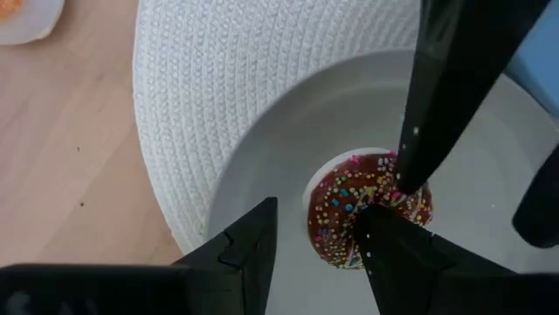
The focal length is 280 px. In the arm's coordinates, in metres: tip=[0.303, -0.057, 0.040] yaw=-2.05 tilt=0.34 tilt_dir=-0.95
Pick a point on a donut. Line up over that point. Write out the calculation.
Donut: pixel (362, 206)
Where the gripper would land: (308, 209)
Offset right in the image ≈ 0.015 m
Offset up in the image ≈ 0.004 m
Image right, in the arm's axes = (cos(yaw), sin(yaw)) = (cos(-2.05), sin(-2.05)) = (-0.461, -0.887)
Image up, in the arm's axes = (-sin(yaw), cos(yaw)) = (0.887, -0.461)
Move = offset right × image right + offset up × image up = 0.015 × (-0.461, -0.887) + 0.004 × (0.887, -0.461) = (-0.003, -0.015) m
New position = tip + move = (0.303, -0.057) + (-0.003, -0.015) = (0.300, -0.072) m
Distance to move = √((-0.003)² + (-0.015)²) = 0.015 m
Lined up before moving (within 0.02 m)? 0.015 < 0.02, so yes
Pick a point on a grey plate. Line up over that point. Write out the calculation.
Grey plate: pixel (261, 150)
Where the gripper would land: (308, 209)
Offset right in the image ≈ -0.015 m
Offset up in the image ≈ 0.023 m
Image right, in the arm's axes = (cos(yaw), sin(yaw)) = (cos(-2.05), sin(-2.05)) = (-0.461, -0.887)
Image up, in the arm's axes = (-sin(yaw), cos(yaw)) = (0.887, -0.461)
Move = offset right × image right + offset up × image up = -0.015 × (-0.461, -0.887) + 0.023 × (0.887, -0.461) = (0.027, 0.003) m
New position = tip + move = (0.303, -0.057) + (0.027, 0.003) = (0.330, -0.054) m
Distance to move = √(0.027² + 0.003²) = 0.027 m
Lined up before moving (within 0.02 m)? 0.027 ≥ 0.02, so no
